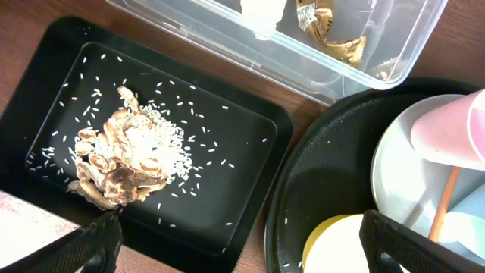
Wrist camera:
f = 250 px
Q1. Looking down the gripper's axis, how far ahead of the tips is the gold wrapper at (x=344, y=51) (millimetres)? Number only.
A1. 199

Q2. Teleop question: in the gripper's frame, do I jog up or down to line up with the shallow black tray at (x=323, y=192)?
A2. down

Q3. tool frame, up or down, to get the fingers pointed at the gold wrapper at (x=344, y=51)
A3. up

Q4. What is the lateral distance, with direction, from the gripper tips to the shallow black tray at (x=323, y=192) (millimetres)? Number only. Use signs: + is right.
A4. 94

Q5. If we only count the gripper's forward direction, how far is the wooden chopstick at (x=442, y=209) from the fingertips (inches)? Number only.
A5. 5.8

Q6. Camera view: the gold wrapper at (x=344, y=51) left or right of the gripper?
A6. right

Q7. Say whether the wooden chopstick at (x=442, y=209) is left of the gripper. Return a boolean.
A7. false

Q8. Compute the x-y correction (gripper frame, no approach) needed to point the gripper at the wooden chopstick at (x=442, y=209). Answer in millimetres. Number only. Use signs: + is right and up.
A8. [232, -128]

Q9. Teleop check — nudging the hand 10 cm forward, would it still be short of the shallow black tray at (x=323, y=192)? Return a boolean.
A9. true

